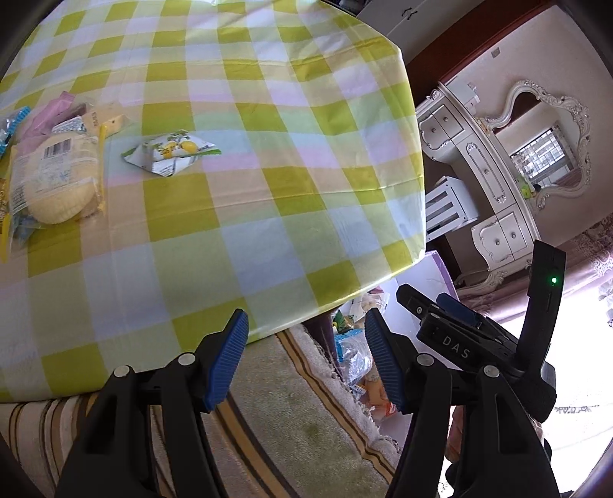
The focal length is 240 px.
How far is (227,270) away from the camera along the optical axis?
0.537 feet

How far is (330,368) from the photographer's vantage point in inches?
7.17

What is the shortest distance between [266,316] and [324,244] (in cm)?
8.9

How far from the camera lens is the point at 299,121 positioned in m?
0.27

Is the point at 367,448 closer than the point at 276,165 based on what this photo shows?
Yes

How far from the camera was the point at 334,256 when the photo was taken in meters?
0.22

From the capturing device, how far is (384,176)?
304 millimetres

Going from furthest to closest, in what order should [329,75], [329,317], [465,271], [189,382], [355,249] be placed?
[465,271]
[329,75]
[355,249]
[329,317]
[189,382]

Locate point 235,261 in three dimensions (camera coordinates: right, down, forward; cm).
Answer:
(-5.3, 0.5, 16.9)

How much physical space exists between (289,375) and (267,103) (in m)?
0.30

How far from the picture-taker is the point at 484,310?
0.95 m

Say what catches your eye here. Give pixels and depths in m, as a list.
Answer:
- checked tablecloth (268,211): 0.201 m
- lemon-print sachet (172,153): 0.140 m

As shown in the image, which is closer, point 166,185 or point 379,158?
point 166,185

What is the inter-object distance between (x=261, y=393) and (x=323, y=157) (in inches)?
10.03

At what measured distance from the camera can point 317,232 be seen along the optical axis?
221 mm

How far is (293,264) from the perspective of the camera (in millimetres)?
195

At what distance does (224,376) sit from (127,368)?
0.129 ft

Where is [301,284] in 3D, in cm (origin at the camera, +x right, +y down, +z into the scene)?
(-0.5, 2.4, 19.2)
